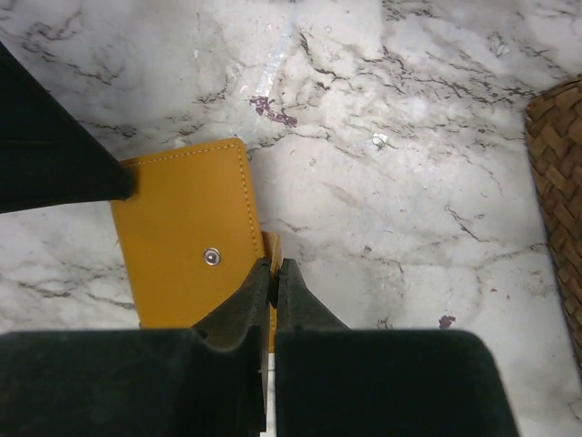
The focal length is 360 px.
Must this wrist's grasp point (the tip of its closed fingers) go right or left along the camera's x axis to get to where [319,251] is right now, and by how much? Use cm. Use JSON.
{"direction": "right", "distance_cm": 2.0}

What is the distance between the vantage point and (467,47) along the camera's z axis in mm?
167

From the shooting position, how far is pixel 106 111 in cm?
18.0

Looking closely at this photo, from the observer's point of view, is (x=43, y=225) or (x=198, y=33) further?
(x=43, y=225)

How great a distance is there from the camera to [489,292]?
7.51 inches

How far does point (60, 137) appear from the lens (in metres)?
0.135

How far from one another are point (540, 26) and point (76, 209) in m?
0.249

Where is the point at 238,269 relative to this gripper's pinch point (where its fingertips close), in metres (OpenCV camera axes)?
(-0.020, 0.004, 0.021)

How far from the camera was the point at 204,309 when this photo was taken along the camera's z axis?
0.176 m

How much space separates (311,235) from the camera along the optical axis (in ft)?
0.619

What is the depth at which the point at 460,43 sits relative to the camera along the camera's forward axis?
16.6cm

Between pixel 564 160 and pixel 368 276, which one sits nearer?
pixel 564 160

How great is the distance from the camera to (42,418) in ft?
0.095

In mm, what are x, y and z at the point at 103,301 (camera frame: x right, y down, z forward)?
(-109, 46, 202)

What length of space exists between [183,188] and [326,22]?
0.341 ft

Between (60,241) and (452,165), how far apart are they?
0.213 m

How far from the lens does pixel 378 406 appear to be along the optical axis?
0.096 ft

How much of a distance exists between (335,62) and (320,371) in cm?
16.7

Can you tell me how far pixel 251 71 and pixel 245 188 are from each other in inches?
2.29

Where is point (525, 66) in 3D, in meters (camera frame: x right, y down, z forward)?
(0.110, -0.073, 0.167)

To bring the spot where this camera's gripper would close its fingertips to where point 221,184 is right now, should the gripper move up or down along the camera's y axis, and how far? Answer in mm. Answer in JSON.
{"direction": "up", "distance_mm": 37}

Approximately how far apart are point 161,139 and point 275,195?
0.065 meters

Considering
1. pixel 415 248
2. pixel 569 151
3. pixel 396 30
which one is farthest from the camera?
pixel 415 248

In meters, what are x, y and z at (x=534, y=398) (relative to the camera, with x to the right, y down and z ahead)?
(0.138, 0.102, 0.203)

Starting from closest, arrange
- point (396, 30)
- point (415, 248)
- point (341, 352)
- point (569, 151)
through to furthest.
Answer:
point (341, 352)
point (569, 151)
point (396, 30)
point (415, 248)

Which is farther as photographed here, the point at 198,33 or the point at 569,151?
the point at 198,33

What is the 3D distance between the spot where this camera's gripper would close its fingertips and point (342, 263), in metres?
0.053
